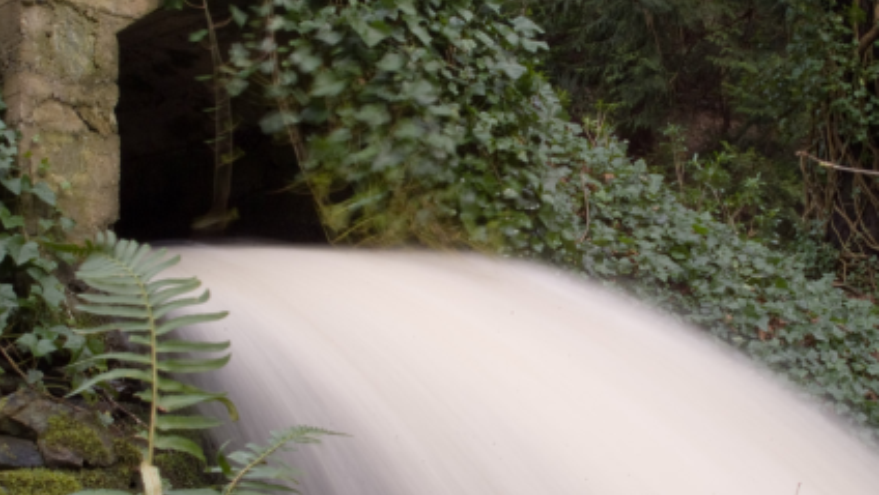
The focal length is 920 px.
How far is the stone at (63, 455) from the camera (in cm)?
250.4
